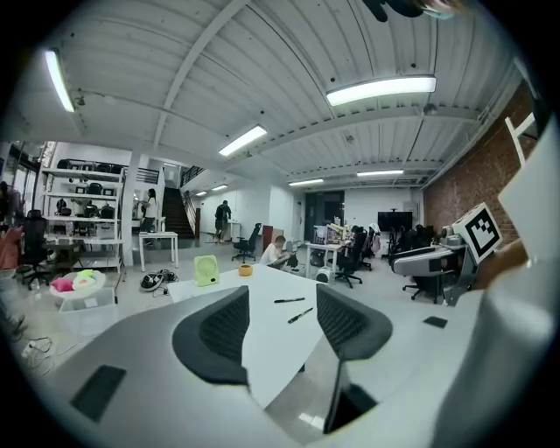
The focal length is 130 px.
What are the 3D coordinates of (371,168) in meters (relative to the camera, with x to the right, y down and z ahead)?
(2.504, -1.533, 3.059)

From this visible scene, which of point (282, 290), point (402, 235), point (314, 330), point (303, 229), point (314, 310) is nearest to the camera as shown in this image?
point (314, 330)

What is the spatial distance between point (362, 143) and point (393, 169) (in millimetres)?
1340

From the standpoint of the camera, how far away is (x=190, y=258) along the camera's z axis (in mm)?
3075

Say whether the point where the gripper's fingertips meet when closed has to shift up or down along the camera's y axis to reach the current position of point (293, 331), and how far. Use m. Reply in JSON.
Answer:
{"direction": "down", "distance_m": 0.305}

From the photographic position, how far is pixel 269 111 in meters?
1.708

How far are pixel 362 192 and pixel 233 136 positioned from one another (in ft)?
15.556

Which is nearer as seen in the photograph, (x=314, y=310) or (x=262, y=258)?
(x=314, y=310)

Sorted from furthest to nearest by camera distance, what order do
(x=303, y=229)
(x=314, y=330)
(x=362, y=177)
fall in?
1. (x=303, y=229)
2. (x=362, y=177)
3. (x=314, y=330)

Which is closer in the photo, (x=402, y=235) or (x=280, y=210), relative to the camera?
(x=402, y=235)

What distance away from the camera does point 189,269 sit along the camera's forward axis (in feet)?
7.803

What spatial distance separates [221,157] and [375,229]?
441.8 cm

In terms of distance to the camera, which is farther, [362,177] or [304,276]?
[362,177]

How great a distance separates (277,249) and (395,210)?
4.624 meters

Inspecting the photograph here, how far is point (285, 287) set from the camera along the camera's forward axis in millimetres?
693

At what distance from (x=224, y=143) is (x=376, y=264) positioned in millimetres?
5175

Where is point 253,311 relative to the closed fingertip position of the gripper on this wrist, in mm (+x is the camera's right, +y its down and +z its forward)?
(-116, 297, 352)

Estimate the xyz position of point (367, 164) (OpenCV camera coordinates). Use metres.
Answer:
(2.418, -1.654, 3.123)

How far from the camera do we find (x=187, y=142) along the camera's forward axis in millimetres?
2354

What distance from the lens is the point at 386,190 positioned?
4.093 m

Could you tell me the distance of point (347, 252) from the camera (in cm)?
266.7

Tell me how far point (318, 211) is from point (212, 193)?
4995 millimetres

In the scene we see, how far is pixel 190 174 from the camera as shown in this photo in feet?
15.165

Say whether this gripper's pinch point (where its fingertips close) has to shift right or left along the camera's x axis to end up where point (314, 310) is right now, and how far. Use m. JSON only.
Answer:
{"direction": "right", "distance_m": 0.134}

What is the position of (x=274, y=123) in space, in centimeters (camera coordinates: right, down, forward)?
(-10.9, -177.1, 200.0)

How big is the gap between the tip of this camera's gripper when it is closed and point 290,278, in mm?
770

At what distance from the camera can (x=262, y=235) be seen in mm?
4162
